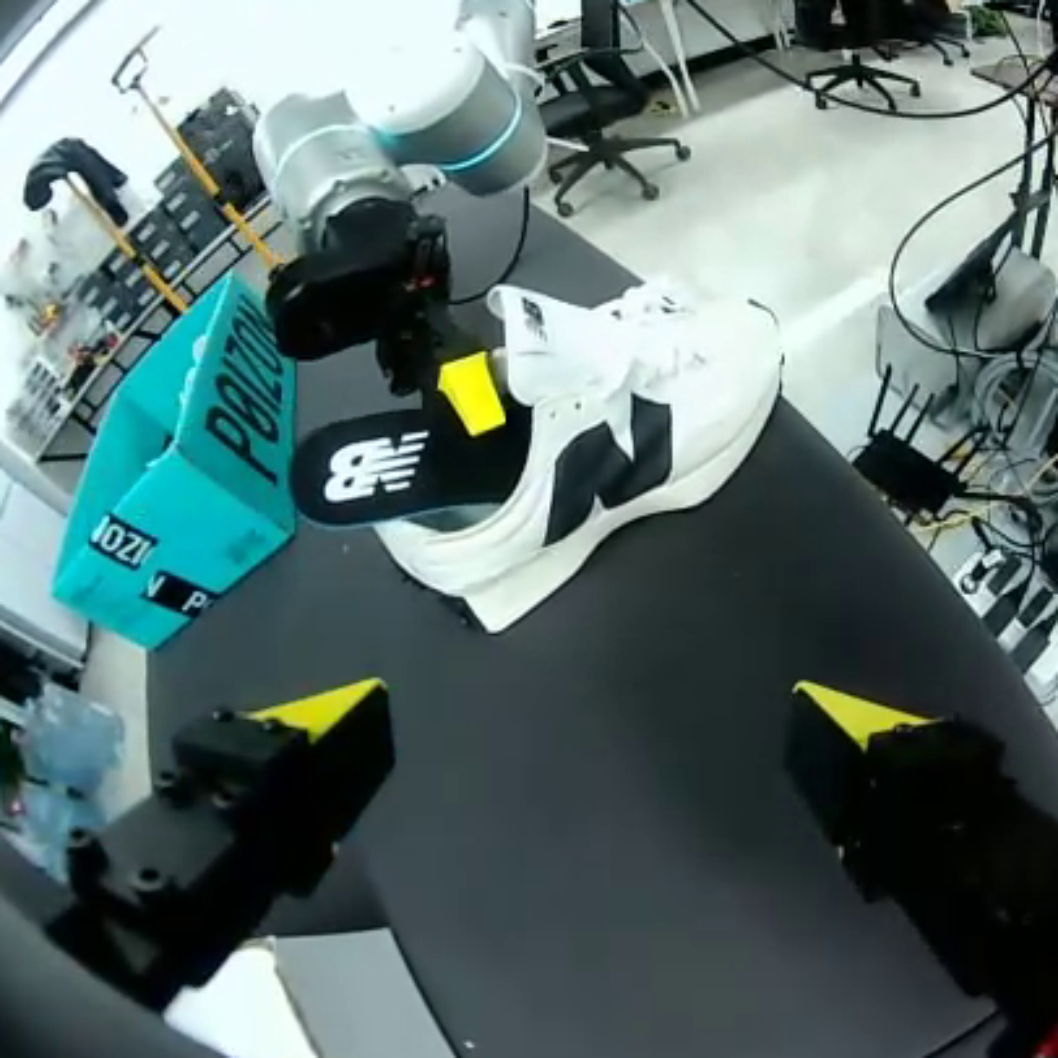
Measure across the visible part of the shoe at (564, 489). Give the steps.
Real size: about 23.8 cm
Opposite edges: (498, 628), (661, 290)
Size in pixels = sqrt((661 - 498)^2 + (628 - 290)^2) = 375 px
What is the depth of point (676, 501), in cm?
33.9
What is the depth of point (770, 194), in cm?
177.8
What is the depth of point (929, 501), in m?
0.881
